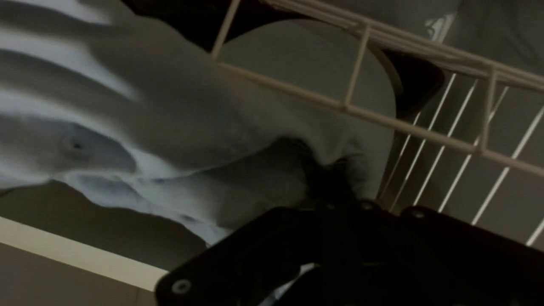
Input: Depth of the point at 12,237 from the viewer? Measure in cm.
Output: about 17.6 cm
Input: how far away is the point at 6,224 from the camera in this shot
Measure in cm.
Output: about 17.3 cm
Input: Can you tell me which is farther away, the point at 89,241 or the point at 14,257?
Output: the point at 14,257
